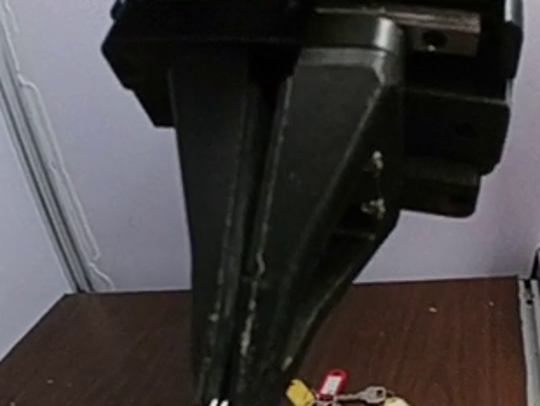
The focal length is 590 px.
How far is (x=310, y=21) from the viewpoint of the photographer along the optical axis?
120mm

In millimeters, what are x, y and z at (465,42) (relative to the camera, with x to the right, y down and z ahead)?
(43, -36, 123)

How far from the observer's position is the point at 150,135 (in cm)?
82.9

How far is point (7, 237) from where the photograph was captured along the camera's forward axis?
0.845m

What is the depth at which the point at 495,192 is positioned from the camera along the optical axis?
0.673 metres

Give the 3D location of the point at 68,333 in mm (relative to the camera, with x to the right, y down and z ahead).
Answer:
(-297, 188, 811)

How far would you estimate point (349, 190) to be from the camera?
0.114 m

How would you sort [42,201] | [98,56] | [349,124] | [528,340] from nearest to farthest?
[349,124], [528,340], [98,56], [42,201]

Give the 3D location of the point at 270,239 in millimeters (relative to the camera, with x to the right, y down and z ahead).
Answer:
(0, 7, 111)

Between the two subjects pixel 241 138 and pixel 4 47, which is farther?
pixel 4 47

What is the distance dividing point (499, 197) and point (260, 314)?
2.062 ft

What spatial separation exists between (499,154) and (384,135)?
4.2 centimetres

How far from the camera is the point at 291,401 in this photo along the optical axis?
1.871 feet

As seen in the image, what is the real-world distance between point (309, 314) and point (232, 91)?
2.10 inches

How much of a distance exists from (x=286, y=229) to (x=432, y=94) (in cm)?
5.0

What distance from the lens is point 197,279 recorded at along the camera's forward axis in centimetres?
11.5

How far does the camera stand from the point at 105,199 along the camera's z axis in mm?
907

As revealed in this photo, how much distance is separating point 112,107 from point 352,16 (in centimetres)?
75.8

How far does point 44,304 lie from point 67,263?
3.42 inches

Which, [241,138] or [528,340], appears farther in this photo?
[528,340]

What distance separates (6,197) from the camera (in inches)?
33.41

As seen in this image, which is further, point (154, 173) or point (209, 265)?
point (154, 173)

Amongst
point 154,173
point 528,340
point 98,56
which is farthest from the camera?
point 154,173
